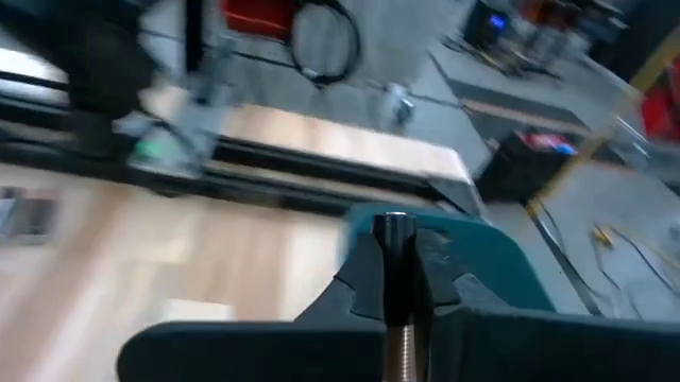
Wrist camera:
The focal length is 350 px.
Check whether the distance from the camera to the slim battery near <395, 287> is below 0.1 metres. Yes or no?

Yes

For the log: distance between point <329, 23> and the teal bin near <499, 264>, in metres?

0.922 metres

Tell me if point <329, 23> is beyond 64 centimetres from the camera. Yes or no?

Yes

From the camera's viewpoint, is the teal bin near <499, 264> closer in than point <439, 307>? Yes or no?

No

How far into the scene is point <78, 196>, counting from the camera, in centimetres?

28.1 centimetres

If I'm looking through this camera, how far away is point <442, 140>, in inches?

90.4 inches

